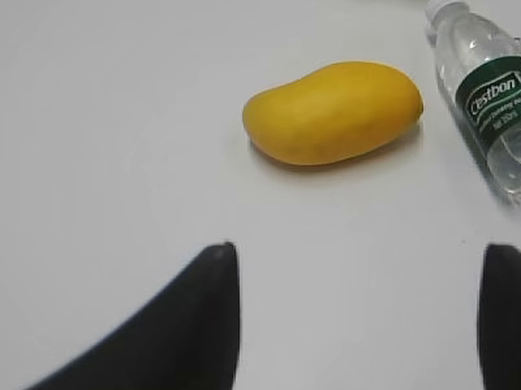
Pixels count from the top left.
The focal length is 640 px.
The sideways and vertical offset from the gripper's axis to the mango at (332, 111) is 1.1 cm left and 6.3 cm down.
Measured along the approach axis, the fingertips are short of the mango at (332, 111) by 27.7 cm.
